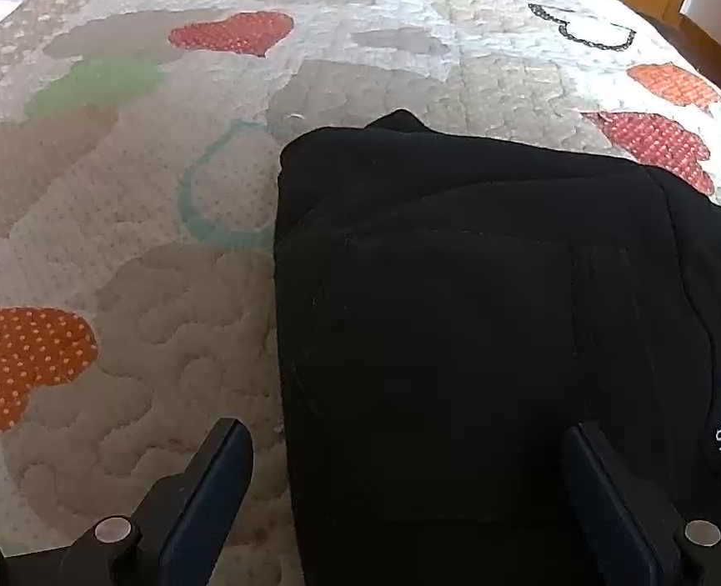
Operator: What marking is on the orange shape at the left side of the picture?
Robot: It is covered in small, light-colored dots.
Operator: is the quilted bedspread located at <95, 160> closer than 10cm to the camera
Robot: no
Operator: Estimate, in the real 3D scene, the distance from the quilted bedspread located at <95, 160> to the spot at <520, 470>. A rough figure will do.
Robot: About 23cm.
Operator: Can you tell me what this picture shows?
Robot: A folded black garment lies on a light quilted cover decorated with colorful hearts, with the dark fingers of a gripper at the bottom of the view.
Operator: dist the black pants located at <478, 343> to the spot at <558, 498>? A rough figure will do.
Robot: Roughly 4cm.
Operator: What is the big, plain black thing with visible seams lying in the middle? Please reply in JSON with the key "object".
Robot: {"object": "folded black garment"}
